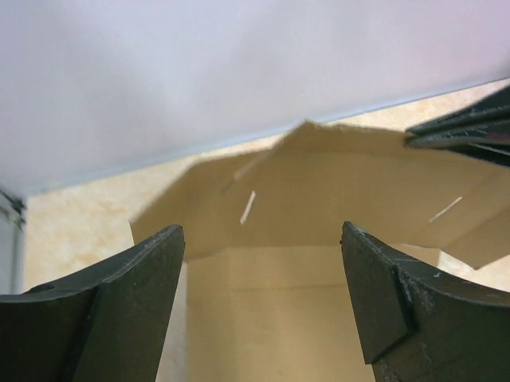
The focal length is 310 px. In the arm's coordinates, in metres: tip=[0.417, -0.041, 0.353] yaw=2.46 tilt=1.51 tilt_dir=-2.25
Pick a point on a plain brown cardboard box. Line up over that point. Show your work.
Plain brown cardboard box: pixel (263, 214)
Going straight down, the gripper lands at: (258, 353)
Offset right in the image ≈ 0.004 m
Offset up in the image ≈ 0.105 m
Image right, in the arm's axes = (cos(yaw), sin(yaw)) = (cos(2.46), sin(2.46)) = (-0.777, 0.630)
Image up, in the arm's axes = (-sin(yaw), cos(yaw)) = (-0.630, -0.777)
Move = offset right · image right + offset up · image up = 0.004 · (-0.777, 0.630) + 0.105 · (-0.630, -0.777) = (-0.069, -0.079) m
New position = tip + move = (0.417, -0.041) + (-0.069, -0.079) = (0.348, -0.120) m
Length of the move = √((-0.069)² + (-0.079)²) = 0.105 m
Lined up before moving (within 0.02 m)? 0.105 ≥ 0.02, so no
